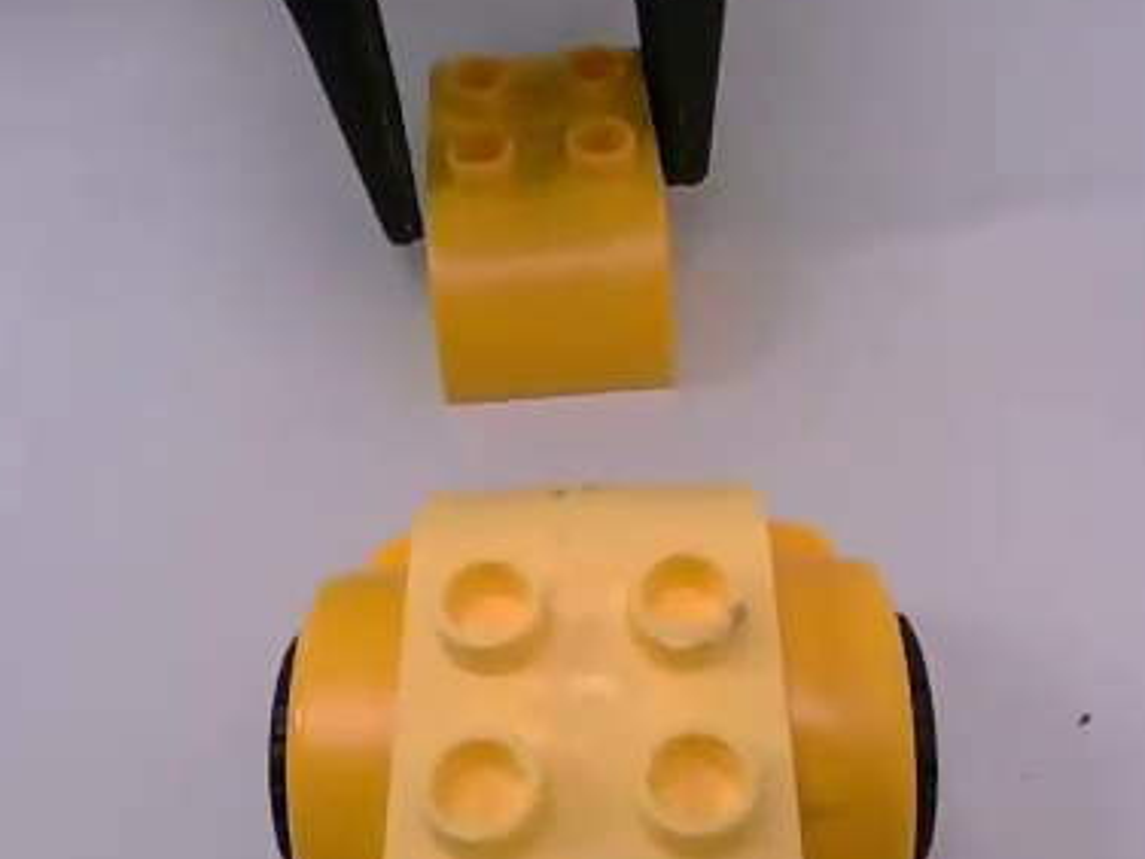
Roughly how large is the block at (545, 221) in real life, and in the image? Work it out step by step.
Actual size ≈ 4.9 cm
Opposite edges: (534, 60), (558, 395)
Size in pixels = √((558 - 534)² + (395 - 60)²) = 336 px
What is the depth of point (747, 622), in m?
0.10
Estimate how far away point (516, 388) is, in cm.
16.4
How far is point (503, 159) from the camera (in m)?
0.16
